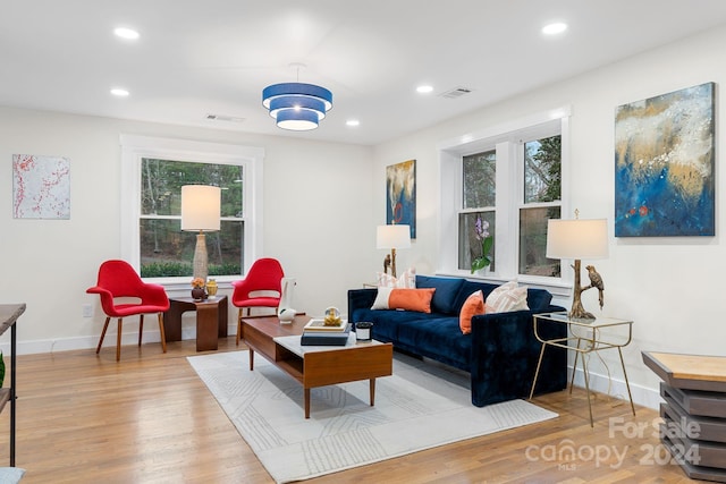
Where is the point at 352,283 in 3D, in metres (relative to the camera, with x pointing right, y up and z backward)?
(-0.15, -0.58, -6.61)

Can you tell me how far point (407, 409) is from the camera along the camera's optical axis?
3203mm

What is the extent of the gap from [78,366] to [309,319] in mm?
2121

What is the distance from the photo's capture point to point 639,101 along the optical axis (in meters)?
3.34

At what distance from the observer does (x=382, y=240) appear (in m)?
5.32

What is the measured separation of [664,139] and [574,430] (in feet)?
6.44

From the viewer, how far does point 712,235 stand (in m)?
2.94

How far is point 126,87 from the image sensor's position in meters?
4.20

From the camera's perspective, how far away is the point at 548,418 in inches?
120

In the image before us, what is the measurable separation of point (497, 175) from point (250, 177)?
9.96 ft

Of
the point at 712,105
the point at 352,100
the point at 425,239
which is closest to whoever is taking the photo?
the point at 712,105

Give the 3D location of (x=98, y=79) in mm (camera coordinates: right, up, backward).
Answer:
(-2206, 1351, -3986)

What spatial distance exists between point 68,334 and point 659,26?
19.0ft

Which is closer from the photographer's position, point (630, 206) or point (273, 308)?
point (630, 206)

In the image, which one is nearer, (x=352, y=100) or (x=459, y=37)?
(x=459, y=37)

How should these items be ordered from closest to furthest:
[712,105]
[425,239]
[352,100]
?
[712,105] → [352,100] → [425,239]

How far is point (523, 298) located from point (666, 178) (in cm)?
124

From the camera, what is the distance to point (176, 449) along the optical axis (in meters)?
2.60

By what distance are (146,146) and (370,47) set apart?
3.22 meters

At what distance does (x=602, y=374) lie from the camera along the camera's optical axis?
362 centimetres

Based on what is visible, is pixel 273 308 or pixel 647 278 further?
pixel 273 308

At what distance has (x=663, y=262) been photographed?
3229mm

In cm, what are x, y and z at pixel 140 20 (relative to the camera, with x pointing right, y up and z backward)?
(-136, 135, -292)
